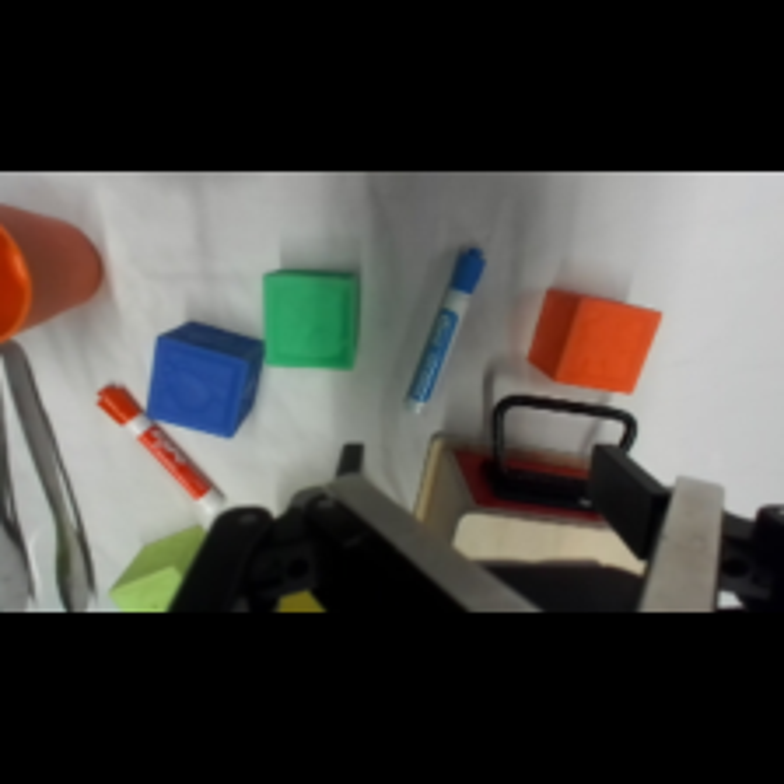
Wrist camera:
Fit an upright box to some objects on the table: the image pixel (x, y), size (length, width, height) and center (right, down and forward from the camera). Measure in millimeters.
orange cube: [579, 341]; [59, 55, 52]; [131, -36, 289] mm

